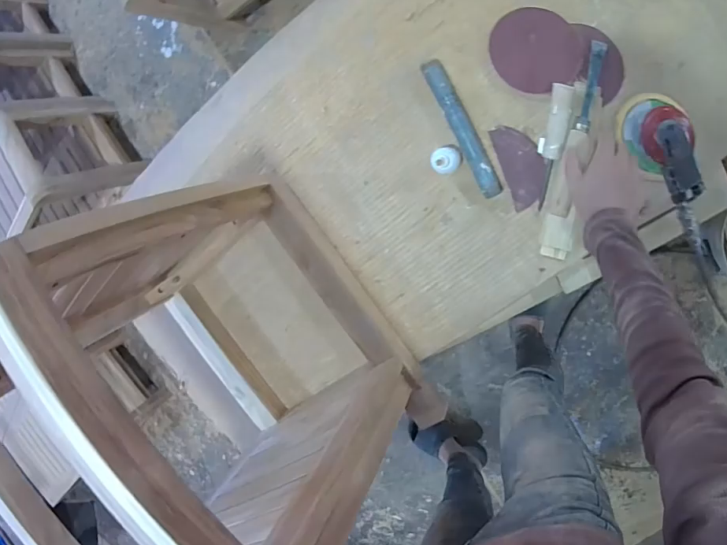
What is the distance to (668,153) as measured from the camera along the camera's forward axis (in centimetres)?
47.7

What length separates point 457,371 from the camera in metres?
1.20

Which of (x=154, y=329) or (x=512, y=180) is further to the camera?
(x=154, y=329)

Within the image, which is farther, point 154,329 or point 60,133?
point 60,133

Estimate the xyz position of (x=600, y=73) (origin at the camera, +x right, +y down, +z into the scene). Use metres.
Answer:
(0.306, -0.265, 0.542)

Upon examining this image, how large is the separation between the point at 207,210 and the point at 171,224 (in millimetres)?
76

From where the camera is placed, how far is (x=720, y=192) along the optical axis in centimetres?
55.1

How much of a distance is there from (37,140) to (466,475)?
154.8 centimetres

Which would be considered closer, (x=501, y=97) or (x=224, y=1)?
(x=501, y=97)

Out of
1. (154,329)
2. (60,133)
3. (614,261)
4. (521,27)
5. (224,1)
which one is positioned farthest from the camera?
(60,133)

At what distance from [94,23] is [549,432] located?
165.4cm

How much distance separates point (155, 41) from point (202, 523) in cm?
133.5

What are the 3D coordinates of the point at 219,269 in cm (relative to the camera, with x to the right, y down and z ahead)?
(-25.0, -0.7, 81.6)

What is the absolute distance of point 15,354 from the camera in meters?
0.26

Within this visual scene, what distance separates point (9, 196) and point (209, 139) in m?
0.62

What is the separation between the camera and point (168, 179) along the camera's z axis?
78.4 centimetres

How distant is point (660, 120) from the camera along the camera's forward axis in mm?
476

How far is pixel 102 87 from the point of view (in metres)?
1.28

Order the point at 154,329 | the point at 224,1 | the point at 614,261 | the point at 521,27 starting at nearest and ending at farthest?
1. the point at 614,261
2. the point at 521,27
3. the point at 154,329
4. the point at 224,1

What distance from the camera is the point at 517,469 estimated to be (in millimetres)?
565

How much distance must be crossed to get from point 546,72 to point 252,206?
1.432 ft

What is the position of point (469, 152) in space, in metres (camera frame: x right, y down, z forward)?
(0.138, -0.159, 0.612)

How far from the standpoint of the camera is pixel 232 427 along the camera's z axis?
87.4 centimetres
